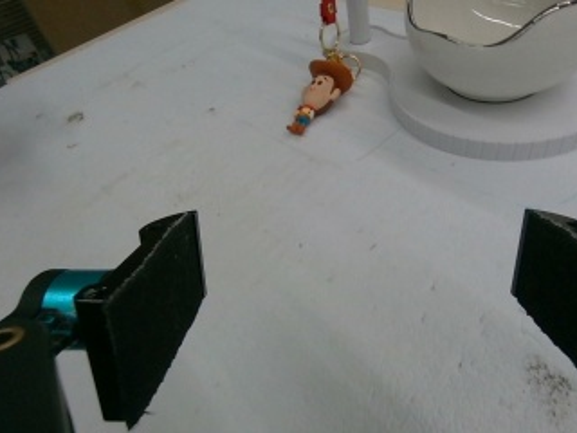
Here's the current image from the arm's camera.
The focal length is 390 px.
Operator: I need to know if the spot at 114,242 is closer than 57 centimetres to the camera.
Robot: Yes.
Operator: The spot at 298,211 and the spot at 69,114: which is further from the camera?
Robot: spot at 69,114
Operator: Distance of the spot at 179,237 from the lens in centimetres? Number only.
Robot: 9.1
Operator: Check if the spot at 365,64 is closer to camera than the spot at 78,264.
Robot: No.
